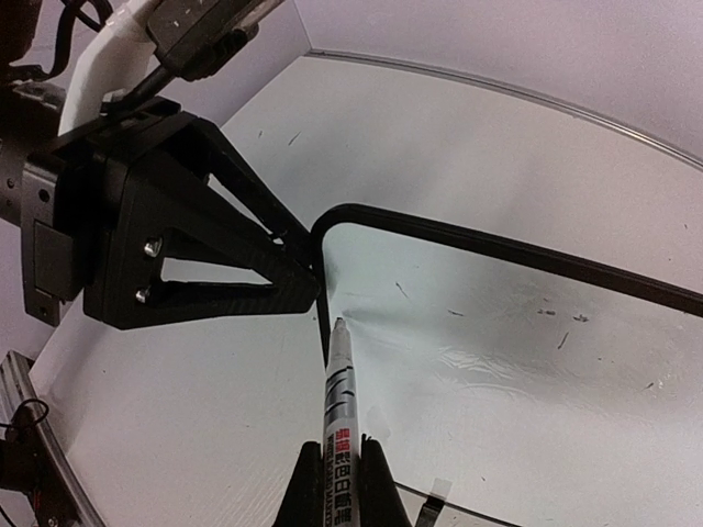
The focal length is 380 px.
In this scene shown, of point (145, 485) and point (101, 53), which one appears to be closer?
point (101, 53)

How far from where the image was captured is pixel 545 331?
0.12 metres

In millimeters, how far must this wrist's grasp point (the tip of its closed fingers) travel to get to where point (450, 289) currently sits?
64

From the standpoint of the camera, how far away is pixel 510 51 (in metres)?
0.42

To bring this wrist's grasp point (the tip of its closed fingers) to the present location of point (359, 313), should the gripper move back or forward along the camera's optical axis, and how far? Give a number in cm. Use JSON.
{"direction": "forward", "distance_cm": 6.3}

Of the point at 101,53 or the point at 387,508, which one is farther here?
the point at 101,53

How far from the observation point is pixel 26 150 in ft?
0.32

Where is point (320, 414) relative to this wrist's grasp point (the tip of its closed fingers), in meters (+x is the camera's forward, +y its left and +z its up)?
(0.211, 0.022, -0.075)

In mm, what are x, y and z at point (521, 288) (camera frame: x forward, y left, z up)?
(112, -57, -7)

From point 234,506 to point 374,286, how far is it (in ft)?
0.88

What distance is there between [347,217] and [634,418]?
14.5 centimetres

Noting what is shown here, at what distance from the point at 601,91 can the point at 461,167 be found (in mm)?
233

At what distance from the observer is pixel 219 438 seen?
1.030ft

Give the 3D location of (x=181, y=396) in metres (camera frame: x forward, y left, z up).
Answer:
(0.345, 0.164, -0.133)

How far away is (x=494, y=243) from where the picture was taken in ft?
0.36

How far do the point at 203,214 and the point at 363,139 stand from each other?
1.238 feet

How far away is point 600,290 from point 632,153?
0.39 m

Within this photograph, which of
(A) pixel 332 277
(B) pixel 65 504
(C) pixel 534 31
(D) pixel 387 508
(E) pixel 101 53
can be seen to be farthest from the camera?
(C) pixel 534 31

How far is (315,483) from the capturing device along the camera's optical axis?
74 millimetres

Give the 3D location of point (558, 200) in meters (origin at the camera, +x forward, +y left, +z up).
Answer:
(0.342, -0.220, 0.067)

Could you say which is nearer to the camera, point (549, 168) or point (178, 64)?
point (178, 64)

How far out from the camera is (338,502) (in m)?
0.07

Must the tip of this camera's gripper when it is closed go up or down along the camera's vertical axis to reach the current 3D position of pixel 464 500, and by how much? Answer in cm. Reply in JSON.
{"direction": "down", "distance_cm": 12.6}

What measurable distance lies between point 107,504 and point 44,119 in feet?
1.32

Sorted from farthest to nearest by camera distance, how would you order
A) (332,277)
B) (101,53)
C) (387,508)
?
(332,277) > (101,53) > (387,508)

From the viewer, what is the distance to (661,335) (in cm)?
9.1

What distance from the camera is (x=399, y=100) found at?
0.48 metres
